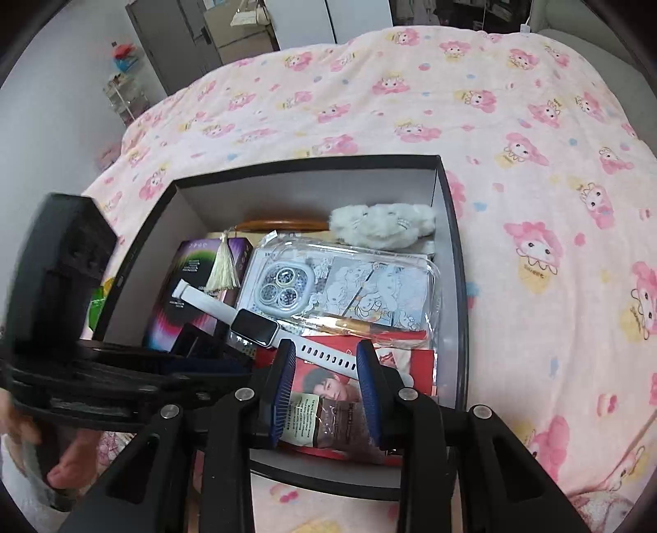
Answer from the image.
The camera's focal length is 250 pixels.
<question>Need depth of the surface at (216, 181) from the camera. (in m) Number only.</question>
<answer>0.248</answer>
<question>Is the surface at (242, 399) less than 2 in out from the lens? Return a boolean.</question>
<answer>False</answer>
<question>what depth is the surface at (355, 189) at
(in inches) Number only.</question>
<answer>9.1</answer>
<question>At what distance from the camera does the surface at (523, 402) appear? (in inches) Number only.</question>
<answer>5.6</answer>
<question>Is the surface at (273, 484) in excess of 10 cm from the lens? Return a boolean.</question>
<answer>True</answer>
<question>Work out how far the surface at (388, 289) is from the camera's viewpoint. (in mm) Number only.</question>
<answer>195</answer>
